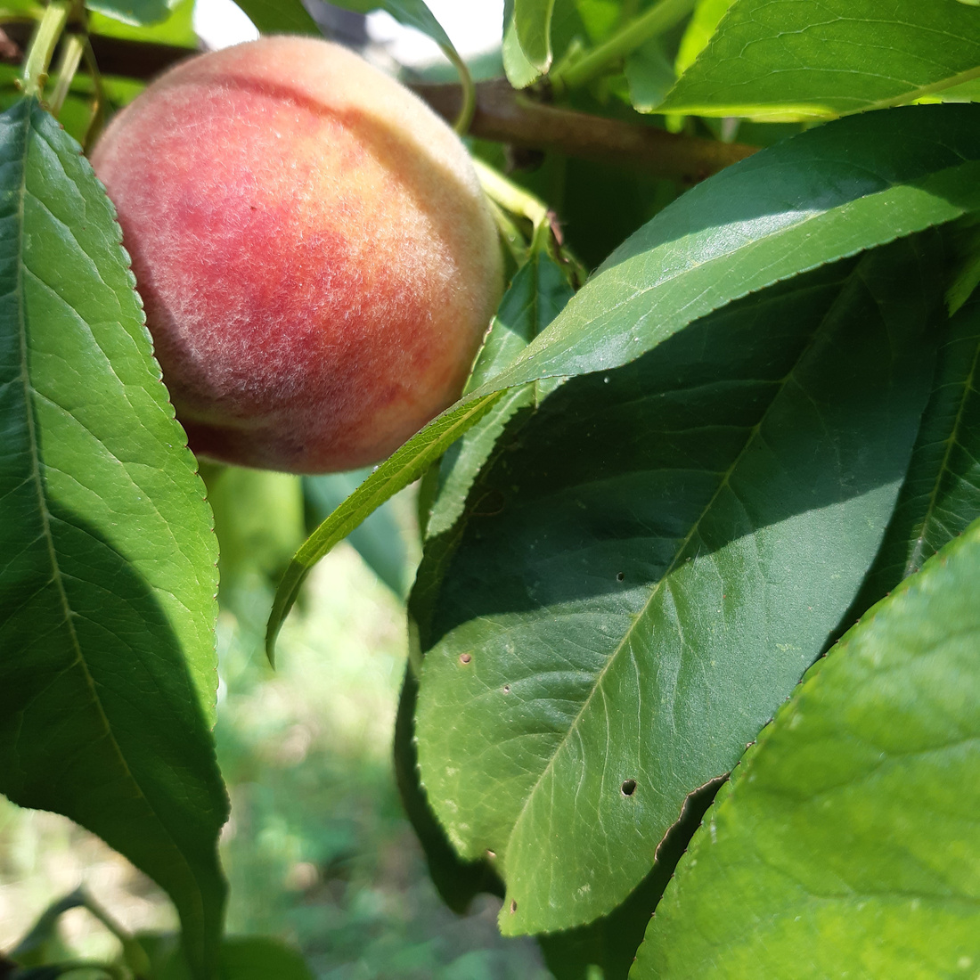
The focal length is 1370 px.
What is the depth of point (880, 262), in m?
0.180
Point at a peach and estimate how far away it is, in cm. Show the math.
Location: (301, 252)
Edges: (222, 52), (380, 458)
Span in pixels = sqrt((380 - 222)**2 + (458 - 52)**2) = 436 px
Actual span ~ 6.0 cm
Distance = focal length * actual span / span in pixels = 1370 * 6.0 / 436 = 18.9 cm
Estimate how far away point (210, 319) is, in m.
0.184
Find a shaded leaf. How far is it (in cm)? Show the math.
Location: (666, 575)
Edges: (470, 853), (902, 241)
Span in pixels = sqrt((902 - 470)**2 + (853 - 241)**2) = 749 px
Actual span ~ 9.8 cm
Distance = focal length * actual span / span in pixels = 1370 * 9.8 / 749 = 17.9 cm
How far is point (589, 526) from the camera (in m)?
0.185
